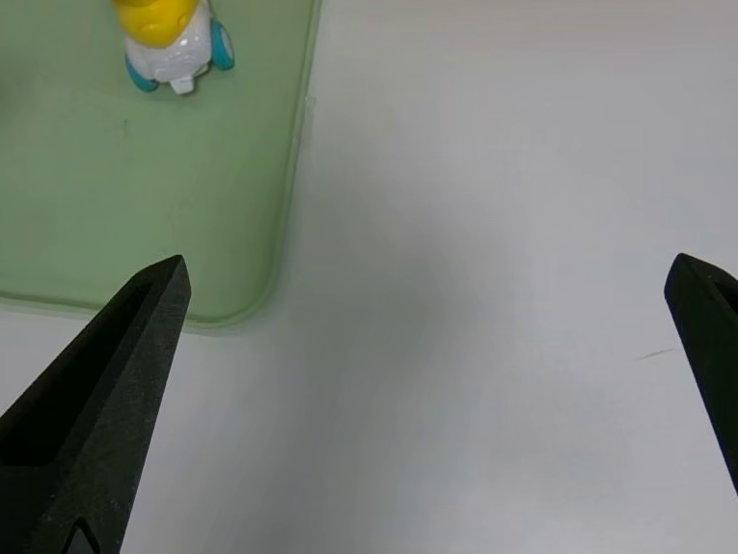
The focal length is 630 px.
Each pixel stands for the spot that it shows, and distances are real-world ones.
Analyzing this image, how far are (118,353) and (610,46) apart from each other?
1.087ft

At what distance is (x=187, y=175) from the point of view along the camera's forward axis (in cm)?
36.0

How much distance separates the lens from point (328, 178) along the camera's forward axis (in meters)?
0.351

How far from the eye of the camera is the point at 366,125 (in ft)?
1.162

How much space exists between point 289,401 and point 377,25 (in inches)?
8.62

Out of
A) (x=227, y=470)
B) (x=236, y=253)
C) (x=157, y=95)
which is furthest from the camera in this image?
(x=157, y=95)

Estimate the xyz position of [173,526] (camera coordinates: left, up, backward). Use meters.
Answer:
(0.102, -0.130, -0.321)

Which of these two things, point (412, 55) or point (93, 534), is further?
point (412, 55)

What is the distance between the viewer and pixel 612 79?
342mm

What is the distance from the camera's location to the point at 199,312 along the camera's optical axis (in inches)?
13.49

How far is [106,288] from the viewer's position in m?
0.353

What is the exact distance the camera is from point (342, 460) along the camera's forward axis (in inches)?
12.48

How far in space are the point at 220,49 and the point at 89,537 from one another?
31.7 cm

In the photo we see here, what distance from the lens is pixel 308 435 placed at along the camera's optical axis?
0.322 m

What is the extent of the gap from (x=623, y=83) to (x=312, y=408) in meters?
0.241

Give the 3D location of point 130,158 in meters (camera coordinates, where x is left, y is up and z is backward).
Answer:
(0.139, 0.069, -0.367)

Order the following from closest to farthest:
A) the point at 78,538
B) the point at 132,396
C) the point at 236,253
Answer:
the point at 78,538 < the point at 132,396 < the point at 236,253

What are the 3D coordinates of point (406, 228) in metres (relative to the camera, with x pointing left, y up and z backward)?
(-0.020, 0.026, -0.339)

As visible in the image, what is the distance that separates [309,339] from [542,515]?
0.482 ft

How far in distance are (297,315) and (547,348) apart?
13.1 centimetres

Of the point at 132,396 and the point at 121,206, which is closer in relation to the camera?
the point at 132,396

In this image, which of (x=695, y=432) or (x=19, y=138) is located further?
(x=19, y=138)

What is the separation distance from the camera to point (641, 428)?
0.990 feet
